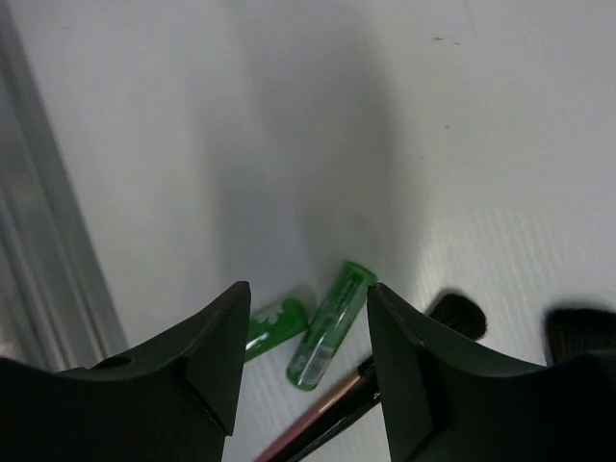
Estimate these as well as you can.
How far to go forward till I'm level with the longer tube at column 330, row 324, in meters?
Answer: 0.006 m.
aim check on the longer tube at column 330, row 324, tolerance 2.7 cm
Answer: Nope.
